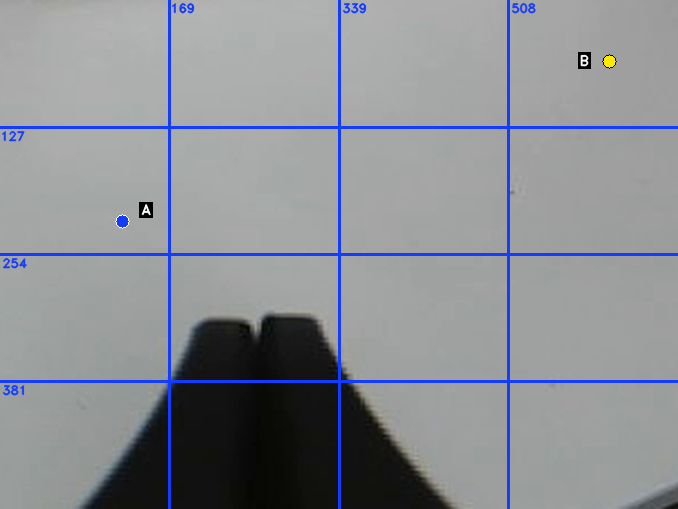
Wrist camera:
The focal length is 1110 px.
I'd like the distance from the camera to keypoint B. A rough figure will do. 50 centimeters
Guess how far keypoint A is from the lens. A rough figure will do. 44 centimeters
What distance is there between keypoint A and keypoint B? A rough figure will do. 23 centimeters
